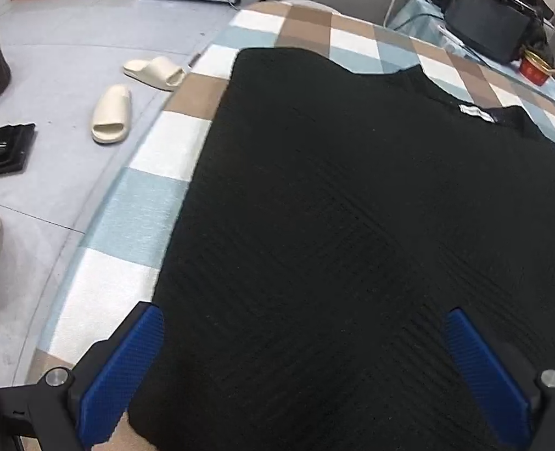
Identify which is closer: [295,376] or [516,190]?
[295,376]

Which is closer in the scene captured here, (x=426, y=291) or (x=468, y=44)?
(x=426, y=291)

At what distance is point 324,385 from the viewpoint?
16.2 cm

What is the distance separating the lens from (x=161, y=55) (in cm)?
134.9

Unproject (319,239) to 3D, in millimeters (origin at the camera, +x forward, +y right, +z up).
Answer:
(214, 26, -9)

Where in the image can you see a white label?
(478,113)

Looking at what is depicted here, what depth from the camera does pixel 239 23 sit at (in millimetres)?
451

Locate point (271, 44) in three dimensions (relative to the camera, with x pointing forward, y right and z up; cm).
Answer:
(42.5, -1.2, 24.9)

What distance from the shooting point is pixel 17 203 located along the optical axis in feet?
2.65

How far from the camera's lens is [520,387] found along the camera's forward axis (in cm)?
6.3

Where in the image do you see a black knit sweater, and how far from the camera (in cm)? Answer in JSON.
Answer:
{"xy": [384, 259], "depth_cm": 21.3}

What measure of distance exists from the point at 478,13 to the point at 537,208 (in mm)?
939

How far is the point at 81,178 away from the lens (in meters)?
0.90

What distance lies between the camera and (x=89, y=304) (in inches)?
7.51

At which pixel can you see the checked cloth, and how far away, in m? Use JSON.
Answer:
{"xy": [132, 198], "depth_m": 0.243}

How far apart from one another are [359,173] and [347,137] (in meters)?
0.04

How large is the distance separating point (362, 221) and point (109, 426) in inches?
7.63

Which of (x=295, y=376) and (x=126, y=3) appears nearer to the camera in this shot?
(x=295, y=376)

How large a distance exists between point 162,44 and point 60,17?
0.94 metres

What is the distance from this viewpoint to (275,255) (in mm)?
204
